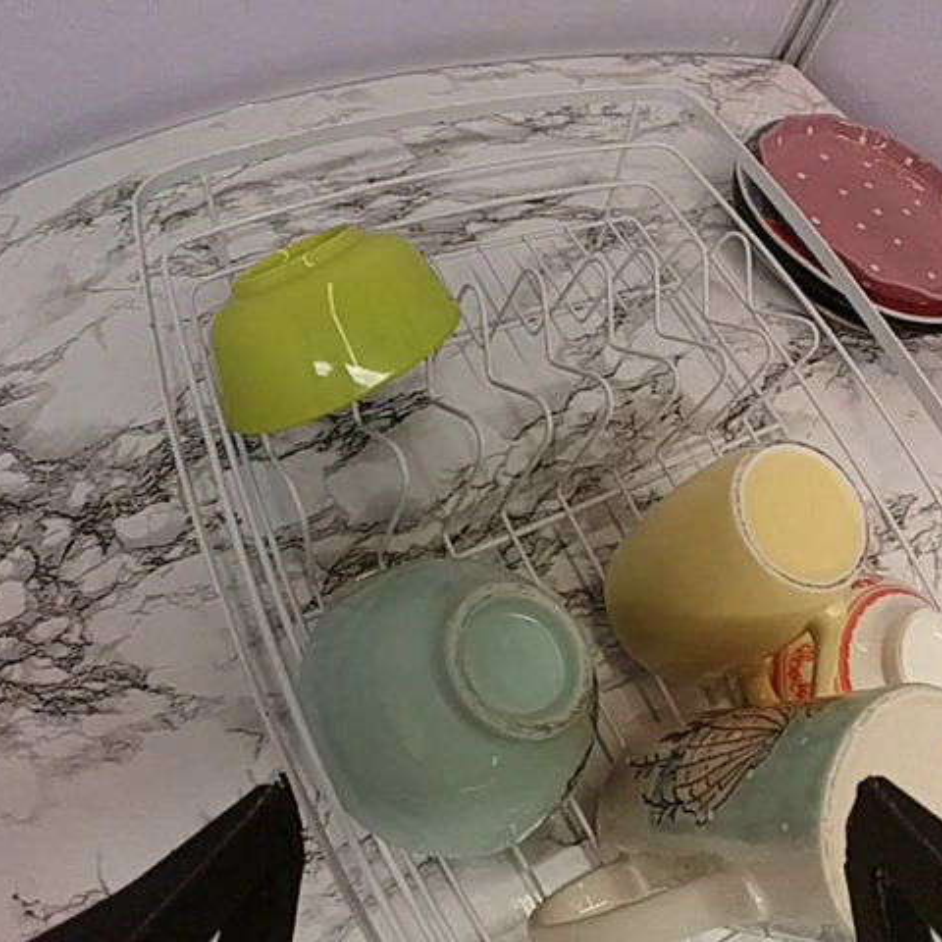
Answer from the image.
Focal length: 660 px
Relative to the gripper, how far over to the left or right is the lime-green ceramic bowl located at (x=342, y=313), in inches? Left: 3.2 inches
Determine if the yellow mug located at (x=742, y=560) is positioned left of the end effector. No
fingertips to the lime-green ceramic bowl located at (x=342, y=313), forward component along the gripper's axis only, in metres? 0.168 metres
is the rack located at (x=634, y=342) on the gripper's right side Yes
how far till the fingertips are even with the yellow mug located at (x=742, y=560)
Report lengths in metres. 0.113 metres
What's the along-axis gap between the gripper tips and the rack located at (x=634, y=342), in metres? 0.332 metres
